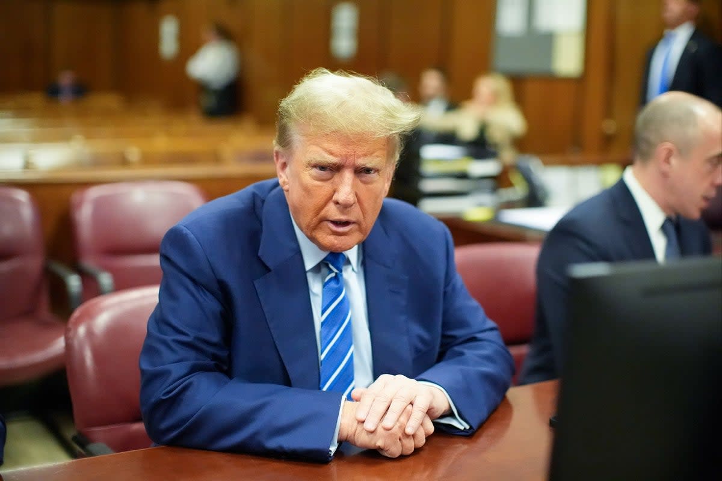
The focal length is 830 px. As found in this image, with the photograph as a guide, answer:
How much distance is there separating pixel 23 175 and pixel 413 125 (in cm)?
290

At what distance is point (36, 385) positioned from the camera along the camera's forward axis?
3.96 meters

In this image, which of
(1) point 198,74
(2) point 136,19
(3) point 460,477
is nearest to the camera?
(3) point 460,477

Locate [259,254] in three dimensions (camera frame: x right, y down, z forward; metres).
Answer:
(-0.21, 0.03, 1.67)

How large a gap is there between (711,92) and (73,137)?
5.55m

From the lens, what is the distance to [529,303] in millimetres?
2605

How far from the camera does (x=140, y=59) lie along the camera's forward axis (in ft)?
56.6

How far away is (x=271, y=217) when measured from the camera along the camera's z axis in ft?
5.72

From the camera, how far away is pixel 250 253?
1.69m

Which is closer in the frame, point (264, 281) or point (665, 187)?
point (264, 281)

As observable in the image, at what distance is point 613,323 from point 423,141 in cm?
601

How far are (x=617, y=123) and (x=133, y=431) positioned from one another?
6.71 m

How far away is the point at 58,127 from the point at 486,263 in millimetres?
7183

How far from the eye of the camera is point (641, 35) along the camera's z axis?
7.43 m

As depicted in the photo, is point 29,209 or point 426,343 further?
point 29,209

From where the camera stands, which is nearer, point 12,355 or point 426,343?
point 426,343

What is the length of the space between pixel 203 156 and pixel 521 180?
2.36 m

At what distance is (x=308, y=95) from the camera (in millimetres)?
1602

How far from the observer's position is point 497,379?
1732 mm

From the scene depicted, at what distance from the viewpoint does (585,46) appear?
7.88 metres

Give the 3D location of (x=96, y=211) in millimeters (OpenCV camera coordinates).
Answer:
(-1210, -134, 3789)

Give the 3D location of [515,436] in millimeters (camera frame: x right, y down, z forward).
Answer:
(287, 365, 1540)

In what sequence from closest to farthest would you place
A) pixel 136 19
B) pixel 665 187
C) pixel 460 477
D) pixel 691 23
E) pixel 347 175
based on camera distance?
pixel 460 477, pixel 347 175, pixel 665 187, pixel 691 23, pixel 136 19
